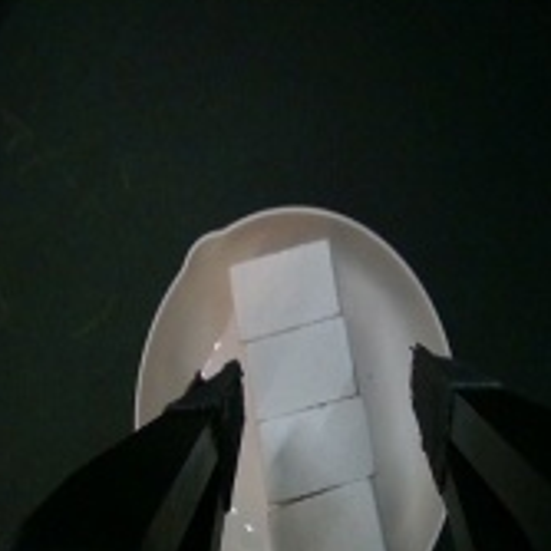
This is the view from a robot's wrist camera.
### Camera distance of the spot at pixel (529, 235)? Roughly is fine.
24 centimeters

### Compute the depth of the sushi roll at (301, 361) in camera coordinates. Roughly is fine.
19 centimeters

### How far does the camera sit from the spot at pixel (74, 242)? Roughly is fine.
26 centimeters

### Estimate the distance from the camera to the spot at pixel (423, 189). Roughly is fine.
25 centimeters

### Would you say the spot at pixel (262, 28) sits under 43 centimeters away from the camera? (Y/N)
Y

